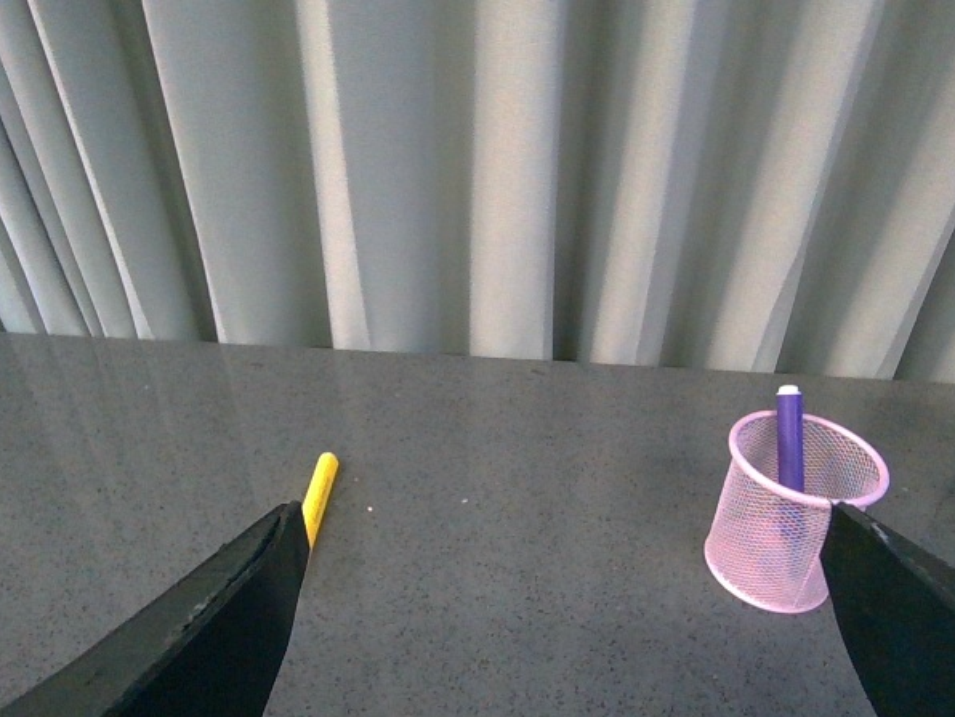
How far away along the pointing direction is the purple pen from the gripper fingertips? A rough figure will do. Answer in a sentence.

Measured along the approach axis, the fingertips are short of the purple pen by 26 cm.

Is the purple pen left or right of the robot hand? Answer in a sentence.

To grasp the purple pen, the jaws have to slide right.

